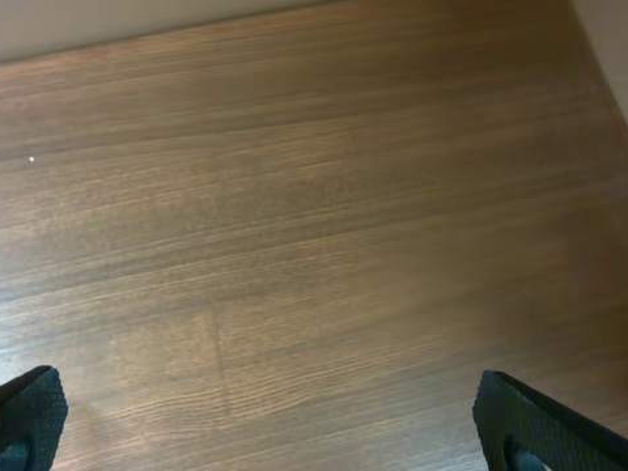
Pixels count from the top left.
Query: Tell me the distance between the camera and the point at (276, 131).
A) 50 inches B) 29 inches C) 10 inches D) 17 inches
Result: D
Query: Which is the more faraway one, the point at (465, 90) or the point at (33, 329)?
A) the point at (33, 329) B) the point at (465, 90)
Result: B
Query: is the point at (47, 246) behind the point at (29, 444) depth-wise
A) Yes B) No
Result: A
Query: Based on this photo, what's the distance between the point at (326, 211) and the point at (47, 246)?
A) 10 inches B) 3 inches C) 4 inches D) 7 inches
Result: A
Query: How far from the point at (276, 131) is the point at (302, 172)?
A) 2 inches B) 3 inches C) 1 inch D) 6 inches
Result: A
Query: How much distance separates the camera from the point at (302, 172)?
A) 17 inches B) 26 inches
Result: A
